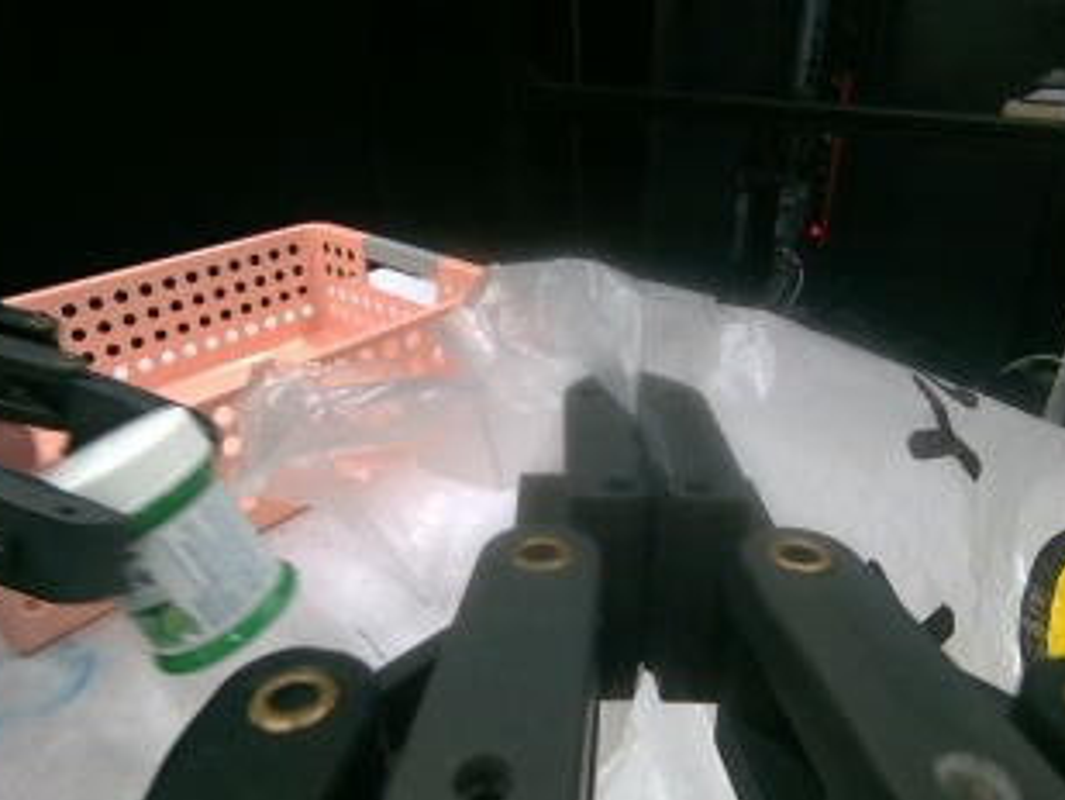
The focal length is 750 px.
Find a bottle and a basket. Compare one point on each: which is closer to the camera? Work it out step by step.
Bottle: pixel (205, 577), depth ≈ 17.3 cm
Basket: pixel (311, 291), depth ≈ 55.4 cm
Depths: 17.3 < 55.4
Closer to the camera: bottle
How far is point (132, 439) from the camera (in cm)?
16.8
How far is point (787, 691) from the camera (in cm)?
6.2
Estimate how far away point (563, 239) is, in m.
1.633
